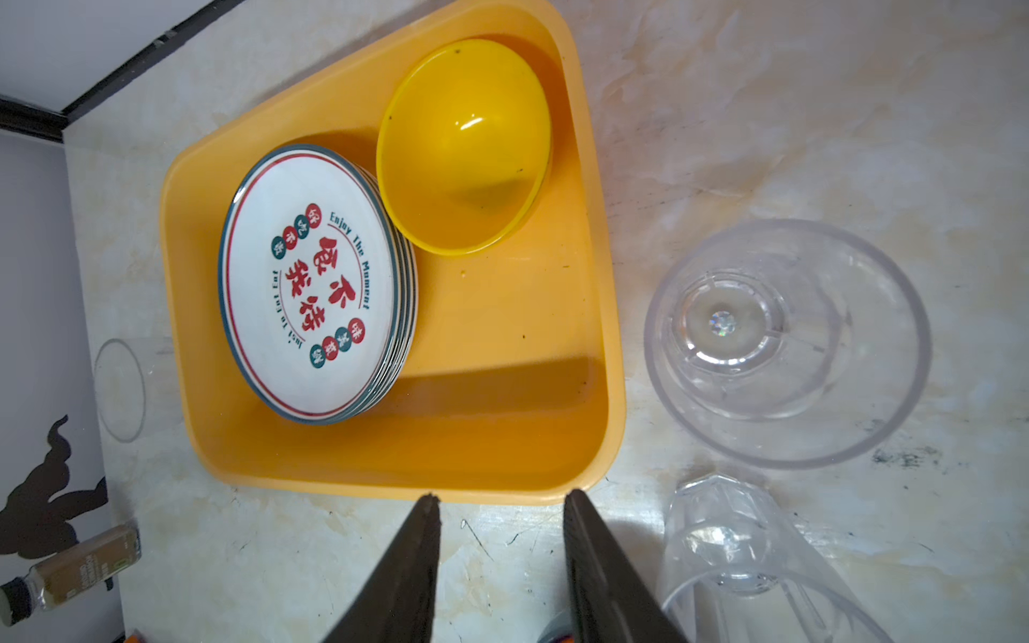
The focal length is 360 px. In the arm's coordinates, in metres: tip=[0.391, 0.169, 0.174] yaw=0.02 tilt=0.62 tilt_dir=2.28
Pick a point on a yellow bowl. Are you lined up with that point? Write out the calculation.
Yellow bowl: pixel (462, 152)
Where the gripper would land, going straight down: (593, 387)
Offset right in the image ≈ -0.084 m
Offset up in the image ≈ 0.149 m
Image right, in the arm's axes = (cos(yaw), sin(yaw)) = (cos(0.02), sin(0.02)) = (1.000, 0.020)
Image up, in the arm's axes = (-sin(yaw), cos(yaw)) = (-0.020, 1.000)
Move = offset right × image right + offset up × image up = -0.084 × (1.000, 0.020) + 0.149 × (-0.020, 1.000) = (-0.087, 0.147) m
Target = tip + move = (0.391, 0.169) + (-0.087, 0.147) = (0.304, 0.316) m
Length of the move = √((-0.087)² + 0.147²) = 0.171 m
Lined up (within 0.02 m)? 0.171 ≥ 0.02, so no
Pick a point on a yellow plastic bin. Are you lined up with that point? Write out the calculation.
Yellow plastic bin: pixel (498, 423)
Where the gripper would land, going straight down: (593, 387)
Offset right in the image ≈ -0.068 m
Offset up in the image ≈ -0.030 m
Image right, in the arm's axes = (cos(yaw), sin(yaw)) = (cos(0.02), sin(0.02)) = (1.000, 0.020)
Image up, in the arm's axes = (-sin(yaw), cos(yaw)) = (-0.020, 1.000)
Move = offset right × image right + offset up × image up = -0.068 × (1.000, 0.020) + (-0.030) × (-0.020, 1.000) = (-0.067, -0.031) m
Target = tip + move = (0.391, 0.169) + (-0.067, -0.031) = (0.324, 0.138) m
Length of the move = √((-0.067)² + (-0.031)²) = 0.074 m
Lined up (within 0.02 m)? 0.074 ≥ 0.02, so no
